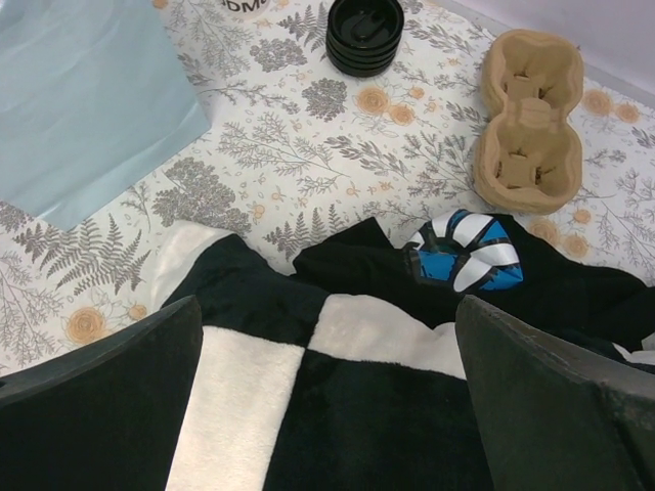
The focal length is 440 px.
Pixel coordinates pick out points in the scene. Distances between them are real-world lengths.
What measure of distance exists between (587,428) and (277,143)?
50.8cm

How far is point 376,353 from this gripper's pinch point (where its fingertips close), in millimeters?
185

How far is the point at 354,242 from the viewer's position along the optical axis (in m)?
0.492

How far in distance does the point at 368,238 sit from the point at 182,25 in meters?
0.386

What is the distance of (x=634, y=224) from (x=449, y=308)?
0.280 metres

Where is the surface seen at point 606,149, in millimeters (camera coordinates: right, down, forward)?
(351, -120, 550)

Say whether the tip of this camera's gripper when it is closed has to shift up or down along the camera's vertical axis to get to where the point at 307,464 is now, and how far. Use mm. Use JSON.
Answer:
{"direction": "down", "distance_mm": 121}

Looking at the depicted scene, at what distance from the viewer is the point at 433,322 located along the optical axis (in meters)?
0.427

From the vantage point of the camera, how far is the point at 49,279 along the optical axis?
1.618 ft

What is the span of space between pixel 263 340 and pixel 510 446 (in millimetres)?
248

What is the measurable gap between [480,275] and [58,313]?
0.449m

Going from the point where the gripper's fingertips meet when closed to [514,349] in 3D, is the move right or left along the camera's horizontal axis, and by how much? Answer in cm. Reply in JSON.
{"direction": "right", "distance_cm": 4.3}

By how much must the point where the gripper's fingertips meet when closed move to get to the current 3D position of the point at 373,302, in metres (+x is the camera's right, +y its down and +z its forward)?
(0.038, 0.028, 0.222)

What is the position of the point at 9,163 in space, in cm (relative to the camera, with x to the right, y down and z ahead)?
(-26.9, -7.0, 37.4)

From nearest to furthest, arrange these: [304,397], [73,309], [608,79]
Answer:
1. [304,397]
2. [73,309]
3. [608,79]

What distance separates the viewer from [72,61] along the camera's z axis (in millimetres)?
336

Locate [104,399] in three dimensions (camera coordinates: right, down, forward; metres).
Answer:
(-0.044, 0.030, 0.086)

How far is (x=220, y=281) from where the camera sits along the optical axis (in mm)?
386

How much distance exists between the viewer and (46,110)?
0.356m

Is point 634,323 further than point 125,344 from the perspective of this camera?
Yes

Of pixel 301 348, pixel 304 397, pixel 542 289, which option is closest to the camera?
pixel 304 397

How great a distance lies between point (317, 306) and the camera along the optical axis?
35.9cm

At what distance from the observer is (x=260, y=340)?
33.4 cm

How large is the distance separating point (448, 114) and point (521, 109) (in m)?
0.100

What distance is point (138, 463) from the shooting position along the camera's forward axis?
3.96 inches

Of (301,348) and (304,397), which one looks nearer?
(304,397)

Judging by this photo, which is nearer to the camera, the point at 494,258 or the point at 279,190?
the point at 494,258
